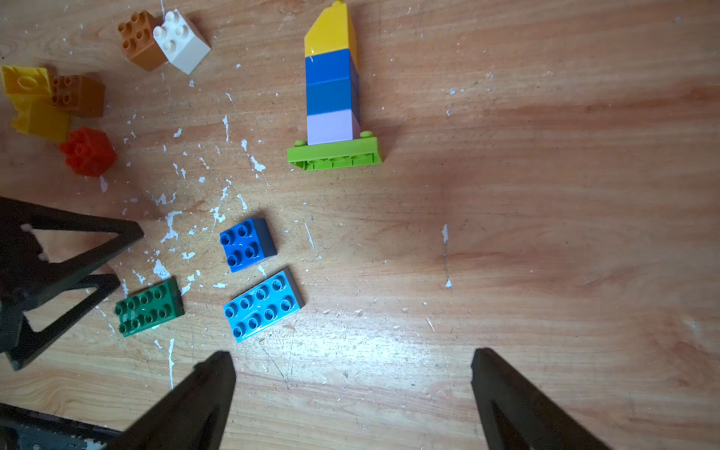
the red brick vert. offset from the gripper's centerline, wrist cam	35 mm up
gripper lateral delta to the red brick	249 mm left
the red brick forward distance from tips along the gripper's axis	173 mm
